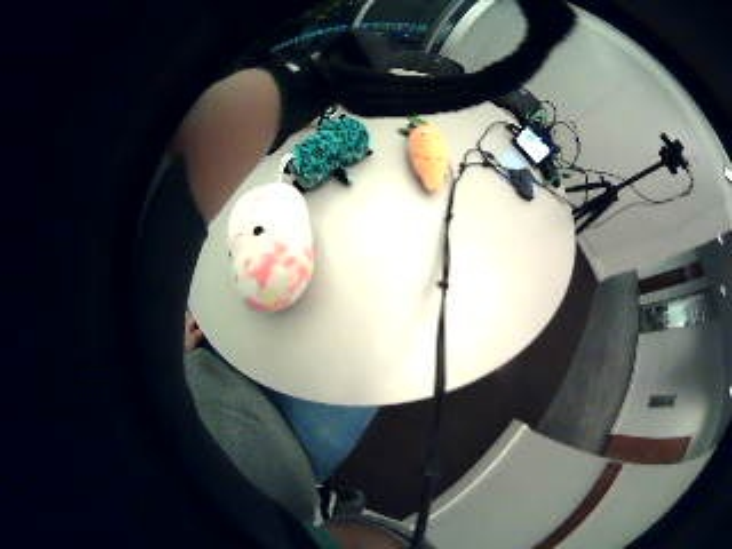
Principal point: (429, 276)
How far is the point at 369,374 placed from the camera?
7.84 inches

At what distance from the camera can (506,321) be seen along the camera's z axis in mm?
276

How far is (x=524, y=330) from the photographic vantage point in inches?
11.06

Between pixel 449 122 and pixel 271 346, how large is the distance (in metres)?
0.616

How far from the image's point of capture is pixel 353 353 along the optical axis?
0.662 ft

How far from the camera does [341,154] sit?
217 millimetres

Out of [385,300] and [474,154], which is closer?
[385,300]

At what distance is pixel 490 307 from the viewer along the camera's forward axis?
275 mm

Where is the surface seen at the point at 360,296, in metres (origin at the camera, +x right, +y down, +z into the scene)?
(-0.086, 0.024, 0.224)

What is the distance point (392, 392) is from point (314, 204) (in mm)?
282

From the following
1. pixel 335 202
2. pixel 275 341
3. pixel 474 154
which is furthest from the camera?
pixel 474 154

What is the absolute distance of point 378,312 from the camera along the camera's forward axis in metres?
0.225

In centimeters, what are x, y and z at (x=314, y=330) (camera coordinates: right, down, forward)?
(-14.0, 6.6, 19.6)

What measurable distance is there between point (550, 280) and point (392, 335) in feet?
1.056

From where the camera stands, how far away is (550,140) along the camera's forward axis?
1.272 feet

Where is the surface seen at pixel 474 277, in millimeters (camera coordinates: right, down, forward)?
(69, 2, 281)

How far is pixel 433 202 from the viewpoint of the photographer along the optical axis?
295 mm

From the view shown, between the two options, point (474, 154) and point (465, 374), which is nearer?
point (465, 374)

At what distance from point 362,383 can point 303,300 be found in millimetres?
126

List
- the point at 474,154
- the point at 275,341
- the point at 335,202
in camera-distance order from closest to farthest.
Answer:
the point at 275,341
the point at 335,202
the point at 474,154

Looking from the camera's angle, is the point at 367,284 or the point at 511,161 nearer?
the point at 367,284

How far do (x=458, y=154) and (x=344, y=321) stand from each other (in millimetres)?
402

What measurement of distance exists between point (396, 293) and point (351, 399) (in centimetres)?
14.8
